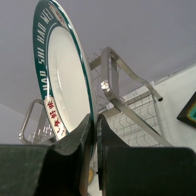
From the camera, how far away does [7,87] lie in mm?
879

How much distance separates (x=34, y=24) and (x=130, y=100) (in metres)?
0.63

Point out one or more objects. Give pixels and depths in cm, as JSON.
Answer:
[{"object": "rack", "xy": [114, 81], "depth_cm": 43.0}]

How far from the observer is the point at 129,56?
735 millimetres

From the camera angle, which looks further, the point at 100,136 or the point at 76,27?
the point at 76,27

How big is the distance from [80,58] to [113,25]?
0.57 metres

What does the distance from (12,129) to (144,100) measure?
0.78m

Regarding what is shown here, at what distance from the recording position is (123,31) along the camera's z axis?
0.65 meters

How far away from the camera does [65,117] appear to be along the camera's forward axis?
26.0cm

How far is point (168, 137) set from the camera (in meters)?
0.62

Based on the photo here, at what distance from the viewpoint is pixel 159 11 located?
584 mm

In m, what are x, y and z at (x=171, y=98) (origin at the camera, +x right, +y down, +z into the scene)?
(0.330, 0.005, 0.704)

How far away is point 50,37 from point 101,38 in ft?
1.59

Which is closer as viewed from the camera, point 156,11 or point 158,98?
point 156,11

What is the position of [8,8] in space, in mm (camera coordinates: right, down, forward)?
(-327, -330, 594)

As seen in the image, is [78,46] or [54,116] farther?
[54,116]

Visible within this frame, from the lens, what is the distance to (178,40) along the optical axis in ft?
2.19

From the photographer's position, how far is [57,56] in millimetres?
237
